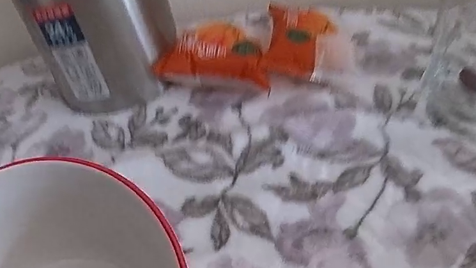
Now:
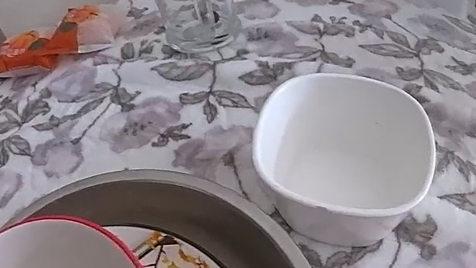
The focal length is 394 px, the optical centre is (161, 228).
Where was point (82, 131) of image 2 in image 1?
[356, 219]
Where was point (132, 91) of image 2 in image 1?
[409, 167]
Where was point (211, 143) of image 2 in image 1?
out of view
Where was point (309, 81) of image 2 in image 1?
out of view
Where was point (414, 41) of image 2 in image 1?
out of view
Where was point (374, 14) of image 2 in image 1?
out of view
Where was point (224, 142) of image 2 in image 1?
out of view
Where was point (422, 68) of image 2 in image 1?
out of view
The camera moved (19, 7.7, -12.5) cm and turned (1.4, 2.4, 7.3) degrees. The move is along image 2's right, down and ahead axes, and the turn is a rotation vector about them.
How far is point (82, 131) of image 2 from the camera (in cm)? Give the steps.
Same point in image 1: (356, 219)
Lens distortion: too large to triangulate
Depth by eye: about 36.0 cm
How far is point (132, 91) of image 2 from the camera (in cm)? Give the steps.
Same point in image 1: (409, 167)
Lens distortion: too large to triangulate
Depth by eye: about 37.1 cm
